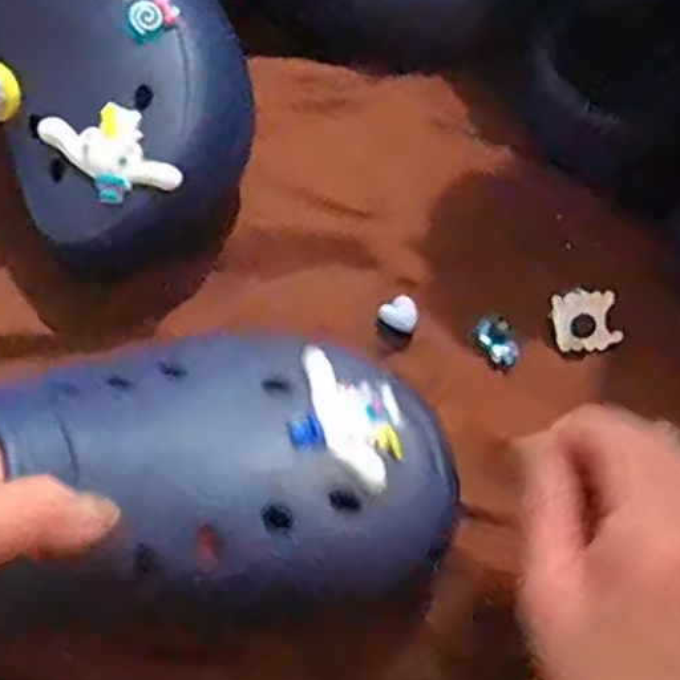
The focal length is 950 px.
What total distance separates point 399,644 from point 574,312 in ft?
0.561

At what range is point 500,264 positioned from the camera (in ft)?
1.503

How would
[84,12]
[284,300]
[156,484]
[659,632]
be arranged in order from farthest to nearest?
1. [284,300]
2. [84,12]
3. [156,484]
4. [659,632]

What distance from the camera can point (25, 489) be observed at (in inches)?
11.74

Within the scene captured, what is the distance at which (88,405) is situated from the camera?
352 mm

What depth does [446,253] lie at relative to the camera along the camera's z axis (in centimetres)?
45.6

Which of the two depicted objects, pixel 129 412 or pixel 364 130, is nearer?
pixel 129 412

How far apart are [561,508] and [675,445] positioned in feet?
0.155

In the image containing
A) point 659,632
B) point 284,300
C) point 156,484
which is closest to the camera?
point 659,632

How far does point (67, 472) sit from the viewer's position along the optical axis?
1.051 feet

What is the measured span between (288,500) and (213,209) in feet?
0.523

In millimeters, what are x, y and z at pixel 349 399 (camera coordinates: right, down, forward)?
(4, 23, 365)

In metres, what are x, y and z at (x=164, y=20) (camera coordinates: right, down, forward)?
(-0.078, -0.141, 0.421)

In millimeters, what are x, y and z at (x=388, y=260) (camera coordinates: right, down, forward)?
(23, -38, 458)

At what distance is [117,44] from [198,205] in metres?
0.076

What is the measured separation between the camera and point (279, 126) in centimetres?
48.8

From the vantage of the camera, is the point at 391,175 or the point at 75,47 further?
the point at 391,175

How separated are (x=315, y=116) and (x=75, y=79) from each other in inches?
5.06

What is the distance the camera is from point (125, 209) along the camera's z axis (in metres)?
0.408

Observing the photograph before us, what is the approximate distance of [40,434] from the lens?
0.327 meters

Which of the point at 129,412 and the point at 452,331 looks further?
the point at 452,331

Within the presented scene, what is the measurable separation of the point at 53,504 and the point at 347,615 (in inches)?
5.69

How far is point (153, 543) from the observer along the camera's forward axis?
0.327m
